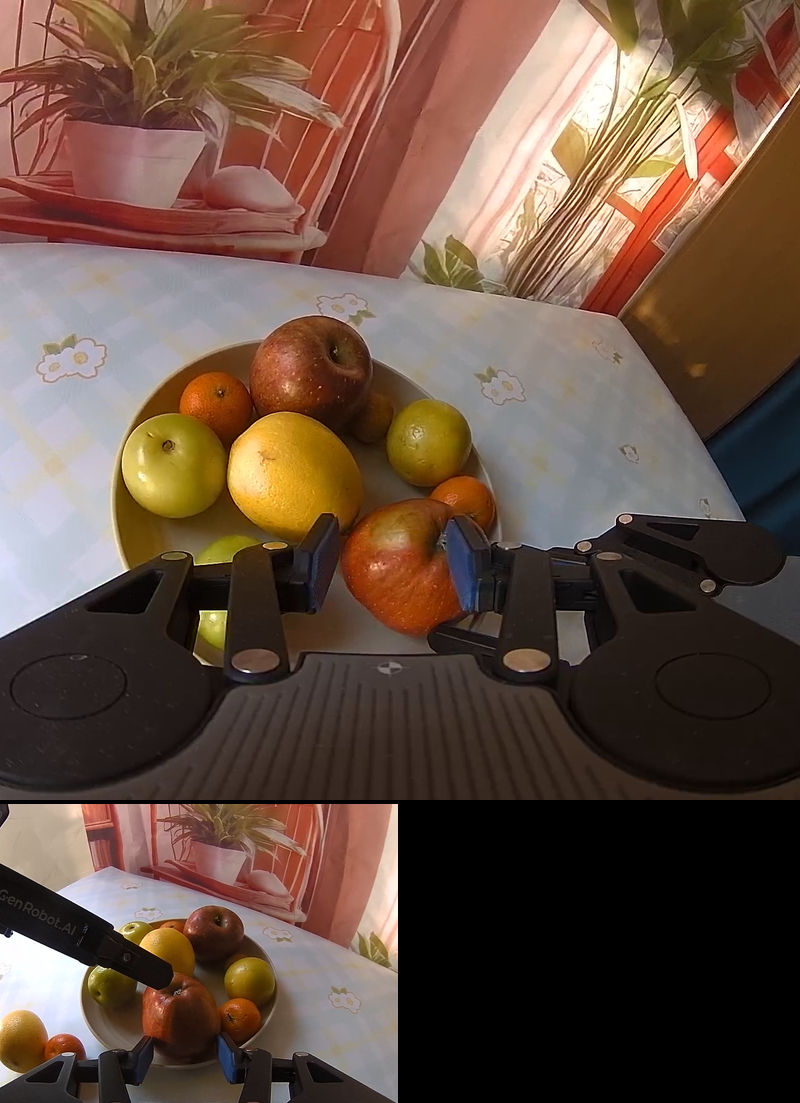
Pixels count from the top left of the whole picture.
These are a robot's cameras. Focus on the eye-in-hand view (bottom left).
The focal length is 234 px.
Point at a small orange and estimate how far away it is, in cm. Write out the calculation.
Pixel: (239, 1018)
Edges: (226, 1001), (252, 1036)
Span in the image = √((252 − 226)² + (1036 − 1001)²) = 44 px
True span ≈ 3.5 cm
Depth = focal length × true span ÷ span in the image = 234 × 3.5 ÷ 44 = 18.6 cm
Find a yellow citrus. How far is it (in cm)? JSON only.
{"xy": [19, 1040], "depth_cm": 15.5}
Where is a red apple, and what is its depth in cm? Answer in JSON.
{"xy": [180, 1016], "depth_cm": 12.8}
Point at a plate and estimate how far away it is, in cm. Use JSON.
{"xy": [114, 1025], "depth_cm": 21.2}
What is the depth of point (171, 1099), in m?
0.17
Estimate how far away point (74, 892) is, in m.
0.45
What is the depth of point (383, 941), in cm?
33.2
